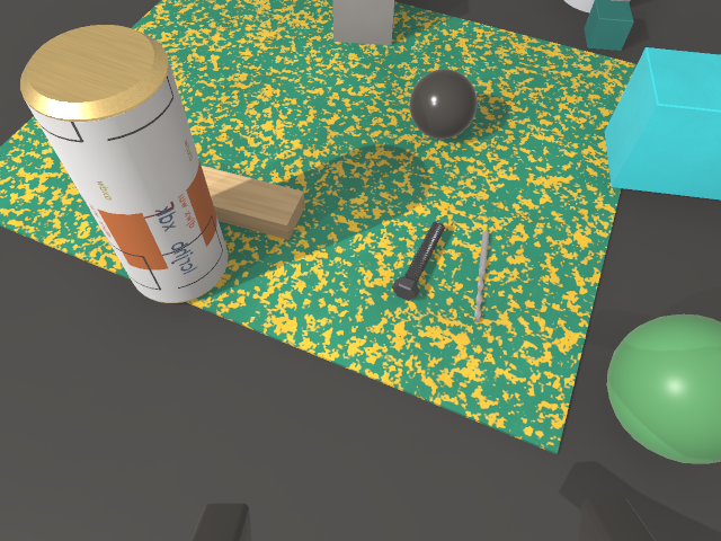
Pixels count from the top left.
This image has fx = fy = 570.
Find the distance between the cube located at (608, 25) and the camera. In inches, please. 16.6 inches
Find the distance between the can located at (130, 154) and the camera. In inches, please. 8.5 inches
Find the distance between the block located at (255, 203) and the camera. In inches, please. 13.0 inches
Find the distance between the bolt located at (418, 264) and the camera. In inches, please. 12.3 inches
Find the distance between the surface at (325, 211) and the camera. In inches, please. 13.6 inches
Find the distance between the ball located at (670, 387) and the camera. In inches, please. 9.0 inches
Tell me the distance from the camera to the surface at (43, 292). In inches, please. 12.3 inches
